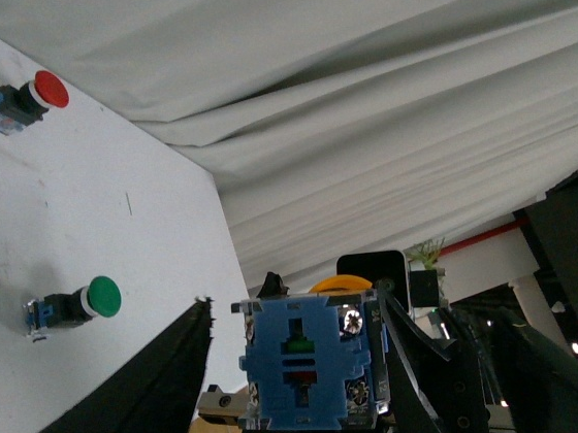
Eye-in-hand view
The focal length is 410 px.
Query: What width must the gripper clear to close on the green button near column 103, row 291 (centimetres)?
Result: About 3.0 cm.
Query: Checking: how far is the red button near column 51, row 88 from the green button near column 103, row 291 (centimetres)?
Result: About 20.9 cm.
